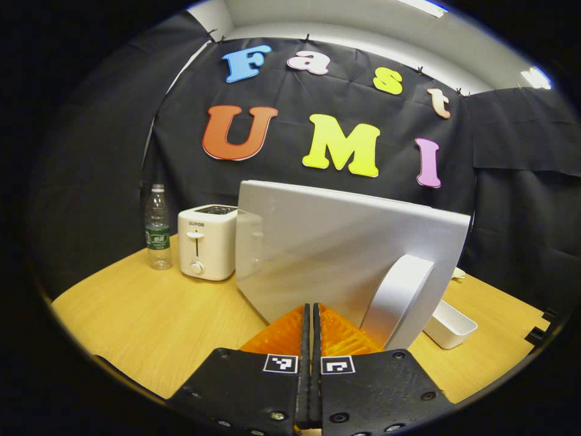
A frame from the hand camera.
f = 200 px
toaster in view = True.
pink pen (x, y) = No pink pen in view.
